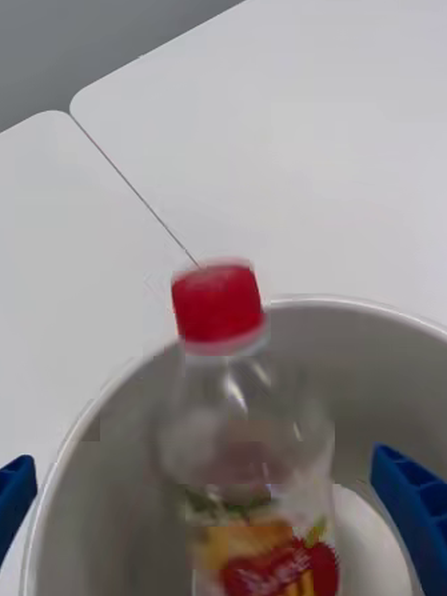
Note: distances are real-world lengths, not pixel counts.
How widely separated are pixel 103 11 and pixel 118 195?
102.0 centimetres

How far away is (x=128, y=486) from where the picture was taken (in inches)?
9.87

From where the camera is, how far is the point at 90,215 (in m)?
0.572

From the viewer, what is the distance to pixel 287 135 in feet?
1.976

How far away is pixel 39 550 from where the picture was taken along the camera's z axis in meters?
0.185

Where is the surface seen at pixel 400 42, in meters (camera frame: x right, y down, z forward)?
(0.218, -0.316, 0.663)

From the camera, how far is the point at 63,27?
4.319 feet

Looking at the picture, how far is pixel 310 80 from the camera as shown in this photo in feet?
2.118

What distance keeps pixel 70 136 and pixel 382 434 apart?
0.521 m

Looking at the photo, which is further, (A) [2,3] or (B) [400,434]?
(A) [2,3]

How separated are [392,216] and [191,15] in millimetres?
1303

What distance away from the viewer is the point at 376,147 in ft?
1.891

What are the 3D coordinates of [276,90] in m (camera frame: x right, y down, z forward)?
(0.064, -0.251, 0.644)

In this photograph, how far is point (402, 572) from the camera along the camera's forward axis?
0.351m

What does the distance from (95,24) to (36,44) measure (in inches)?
6.65

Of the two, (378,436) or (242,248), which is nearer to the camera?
(378,436)

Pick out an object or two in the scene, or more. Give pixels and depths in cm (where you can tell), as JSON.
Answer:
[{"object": "plastic bottle", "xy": [244, 486]}, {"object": "gray bin", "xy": [72, 514], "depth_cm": 20.7}]

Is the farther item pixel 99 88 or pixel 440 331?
pixel 99 88
